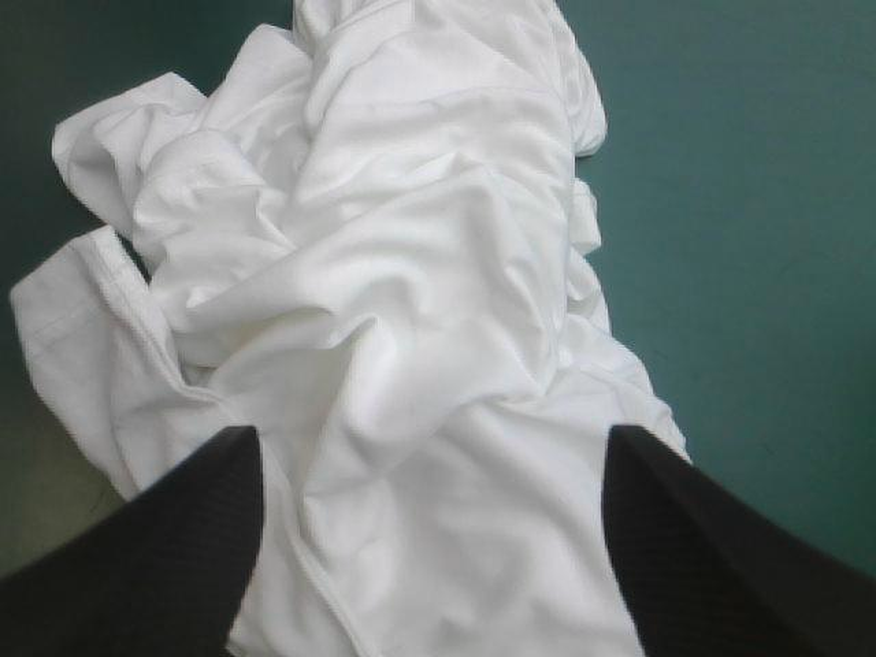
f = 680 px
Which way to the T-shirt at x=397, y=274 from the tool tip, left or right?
left
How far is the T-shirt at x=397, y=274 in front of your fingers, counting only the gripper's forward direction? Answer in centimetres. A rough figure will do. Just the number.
11
